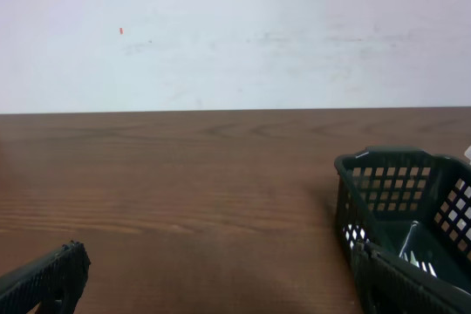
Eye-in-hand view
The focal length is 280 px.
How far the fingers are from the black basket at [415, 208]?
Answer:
about 12.2 in
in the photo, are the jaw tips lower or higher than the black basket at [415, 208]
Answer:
lower
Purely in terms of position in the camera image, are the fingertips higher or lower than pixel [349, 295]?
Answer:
higher
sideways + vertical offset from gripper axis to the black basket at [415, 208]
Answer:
right by 8.7 in, then down by 4.5 in
